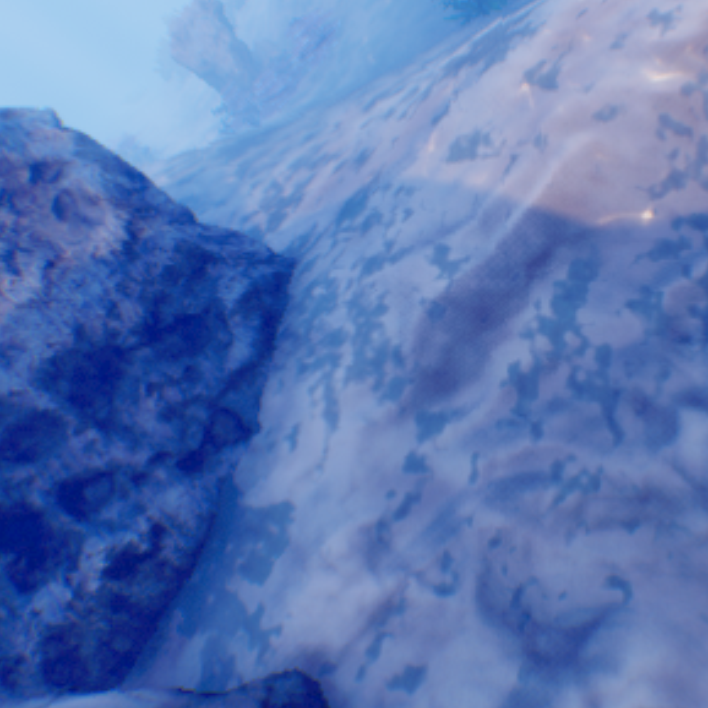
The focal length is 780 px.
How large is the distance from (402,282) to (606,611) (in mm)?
2844

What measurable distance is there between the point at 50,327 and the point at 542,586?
4205 millimetres

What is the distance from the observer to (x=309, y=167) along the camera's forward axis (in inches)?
359

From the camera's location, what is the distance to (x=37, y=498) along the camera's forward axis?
6.19 meters

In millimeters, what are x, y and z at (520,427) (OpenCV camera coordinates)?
(1105, 471, 5060)

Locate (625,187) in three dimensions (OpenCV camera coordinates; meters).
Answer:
(1.97, -1.21, 5.33)

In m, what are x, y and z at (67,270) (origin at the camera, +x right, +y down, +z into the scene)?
(-2.18, -0.69, 6.68)

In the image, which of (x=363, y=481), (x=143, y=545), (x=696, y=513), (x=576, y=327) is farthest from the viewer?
(x=143, y=545)

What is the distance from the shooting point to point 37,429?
21.1 feet

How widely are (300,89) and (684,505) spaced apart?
1536cm

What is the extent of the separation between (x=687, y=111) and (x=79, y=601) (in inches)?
214

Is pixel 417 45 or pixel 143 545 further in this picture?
pixel 417 45

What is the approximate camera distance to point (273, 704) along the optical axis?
190 inches

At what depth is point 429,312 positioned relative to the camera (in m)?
5.82

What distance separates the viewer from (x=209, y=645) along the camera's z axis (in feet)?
18.7

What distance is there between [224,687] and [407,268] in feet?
10.2

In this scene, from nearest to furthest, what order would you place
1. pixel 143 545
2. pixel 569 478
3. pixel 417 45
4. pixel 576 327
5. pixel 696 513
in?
pixel 696 513 < pixel 569 478 < pixel 576 327 < pixel 143 545 < pixel 417 45

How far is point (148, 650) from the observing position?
617 cm

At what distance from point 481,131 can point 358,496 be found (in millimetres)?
3170

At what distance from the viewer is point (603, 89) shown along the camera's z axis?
573 cm

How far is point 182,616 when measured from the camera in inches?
238

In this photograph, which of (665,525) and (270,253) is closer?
(665,525)

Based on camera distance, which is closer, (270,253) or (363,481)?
(363,481)
